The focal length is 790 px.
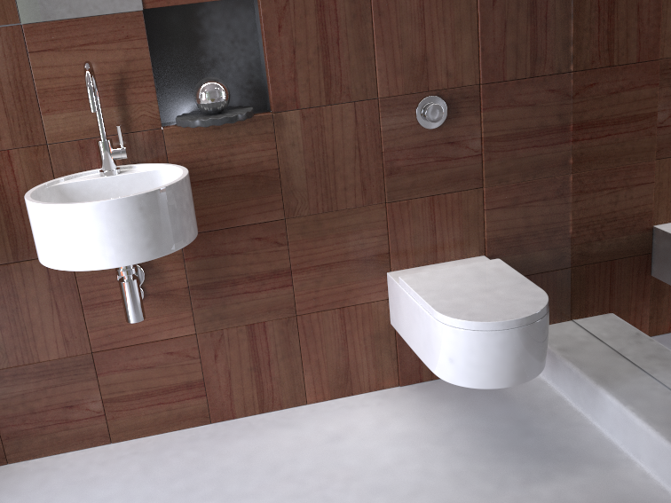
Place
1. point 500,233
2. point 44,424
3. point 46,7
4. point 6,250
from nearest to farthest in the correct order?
point 46,7 < point 6,250 < point 44,424 < point 500,233

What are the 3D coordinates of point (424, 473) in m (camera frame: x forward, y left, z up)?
(2.16, -0.24, -0.61)

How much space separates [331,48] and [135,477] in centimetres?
136

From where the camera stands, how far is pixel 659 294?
7.17ft

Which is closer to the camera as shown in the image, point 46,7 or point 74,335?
point 46,7

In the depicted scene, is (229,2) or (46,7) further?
(229,2)

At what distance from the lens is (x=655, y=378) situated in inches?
90.0

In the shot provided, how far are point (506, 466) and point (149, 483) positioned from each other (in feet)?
3.28

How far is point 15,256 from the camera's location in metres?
2.19

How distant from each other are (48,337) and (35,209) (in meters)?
0.57

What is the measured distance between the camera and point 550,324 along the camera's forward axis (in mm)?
2684

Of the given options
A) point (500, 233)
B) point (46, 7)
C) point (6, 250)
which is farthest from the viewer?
point (500, 233)

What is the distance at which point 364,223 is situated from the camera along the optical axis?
2425mm

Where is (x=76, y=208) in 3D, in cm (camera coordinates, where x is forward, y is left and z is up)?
(180, 60, 10)

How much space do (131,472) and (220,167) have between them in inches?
36.6

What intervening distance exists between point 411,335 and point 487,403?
37cm

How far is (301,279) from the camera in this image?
2428 millimetres

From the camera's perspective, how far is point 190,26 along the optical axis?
2246 mm

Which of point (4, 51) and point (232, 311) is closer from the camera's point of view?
point (4, 51)

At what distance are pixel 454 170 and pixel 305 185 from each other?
18.4 inches

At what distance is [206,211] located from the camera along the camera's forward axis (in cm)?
229

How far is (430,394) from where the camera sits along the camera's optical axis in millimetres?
2562

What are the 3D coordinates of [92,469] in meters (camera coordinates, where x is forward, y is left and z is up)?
(2.30, 0.72, -0.65)
